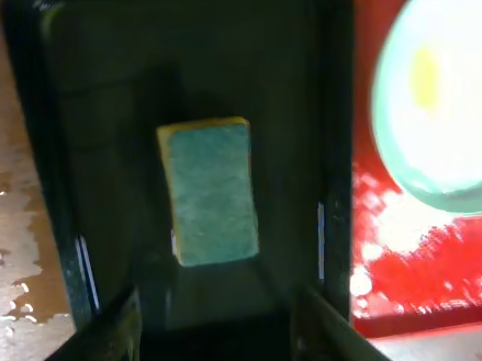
### Along the gripper's pointing direction, would the sponge at 209,189 lie beyond a 60 mm advance? (yes/no)
Yes

### how far sideways is the sponge at 209,189 from the tool tip
6 mm to the left

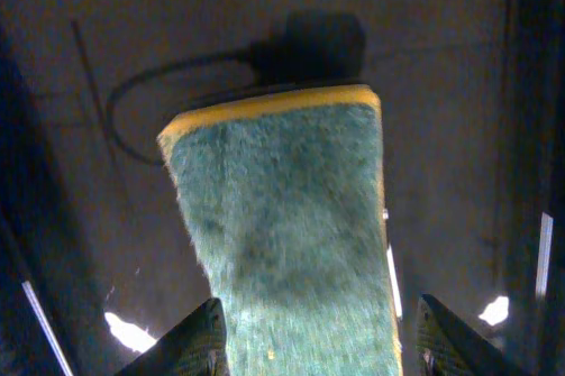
### how far sideways is the sponge at 283,210 from the tool tip
9 mm to the left

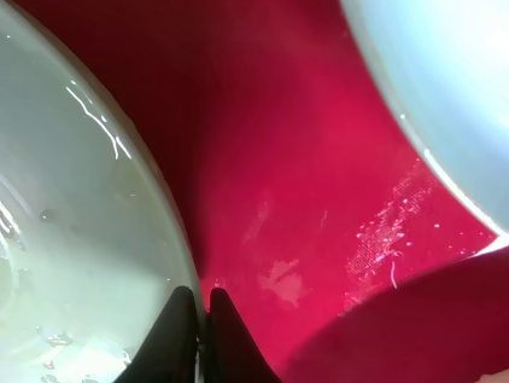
### how far sideways is the white plate at 492,58 from the tool tip
54 mm to the right

